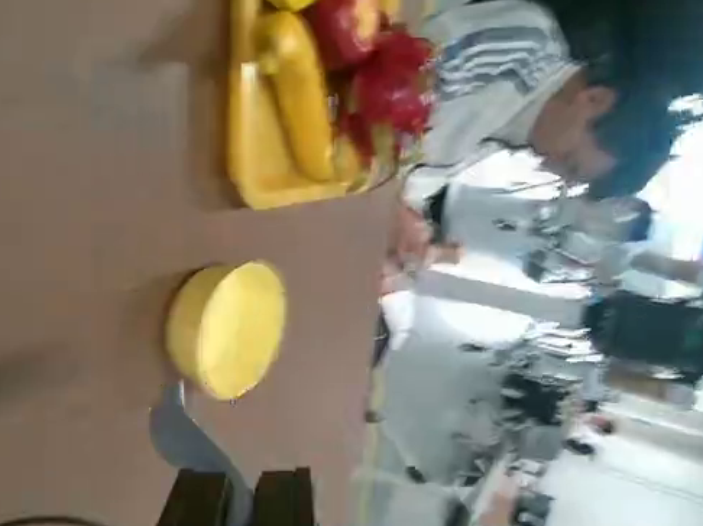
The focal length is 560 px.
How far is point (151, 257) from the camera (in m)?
0.434
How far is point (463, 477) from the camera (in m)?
5.690
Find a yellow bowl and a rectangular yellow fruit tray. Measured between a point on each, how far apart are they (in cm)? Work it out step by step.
Yellow bowl: pixel (226, 321), depth ≈ 50.7 cm
Rectangular yellow fruit tray: pixel (249, 133), depth ≈ 44.8 cm
Gap across the image ≈ 15.3 cm
Depth gap = 50.7 − 44.8 = 5.9 cm
Total distance = √(gap across the image² + depth gap²) = √(15.3² + 5.9²) = 16.4 cm
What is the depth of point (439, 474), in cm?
547.1
